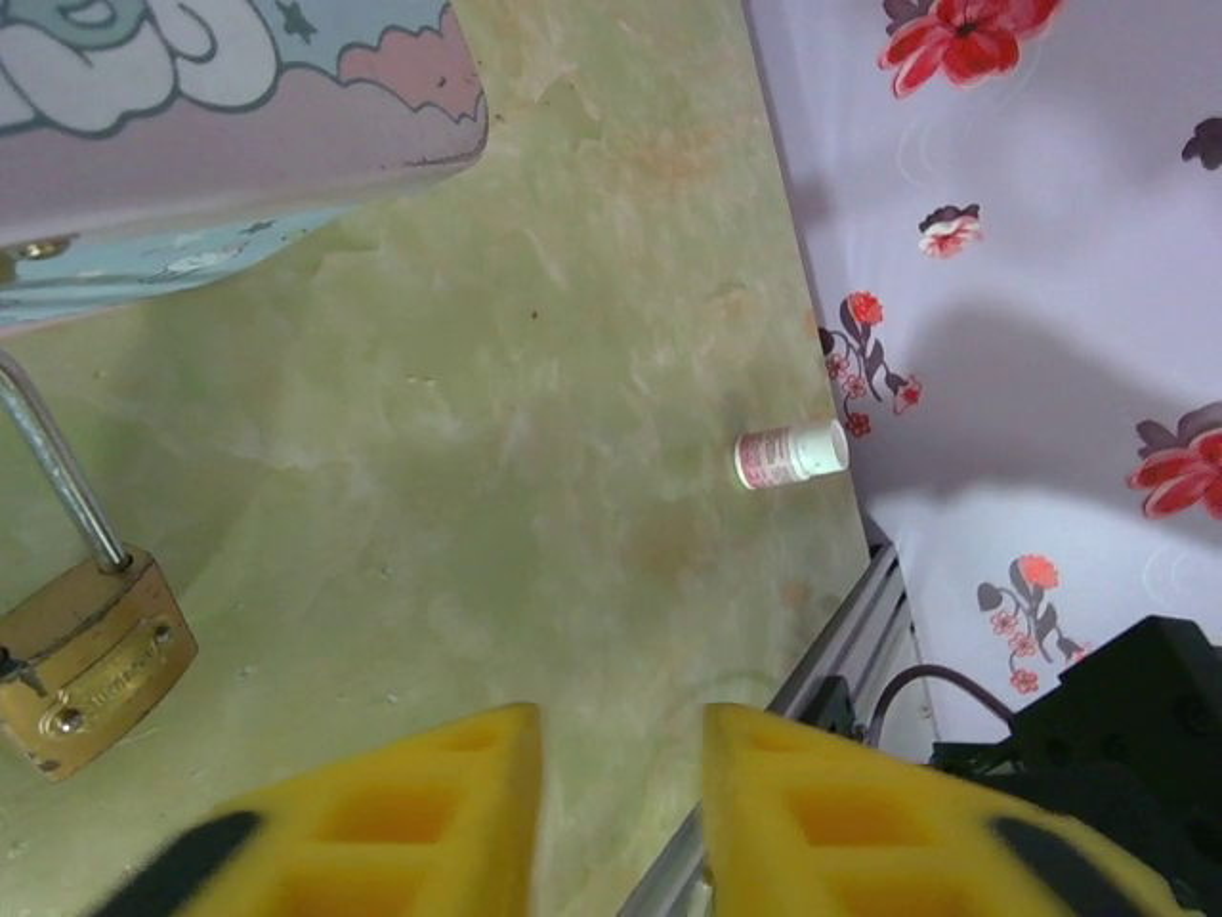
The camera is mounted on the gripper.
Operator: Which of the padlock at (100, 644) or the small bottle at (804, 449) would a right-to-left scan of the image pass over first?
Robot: The small bottle.
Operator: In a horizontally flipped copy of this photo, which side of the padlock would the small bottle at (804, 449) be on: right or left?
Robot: Left.
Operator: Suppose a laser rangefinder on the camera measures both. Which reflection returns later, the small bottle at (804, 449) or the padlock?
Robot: The small bottle.
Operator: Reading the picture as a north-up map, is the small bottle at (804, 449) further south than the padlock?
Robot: No.
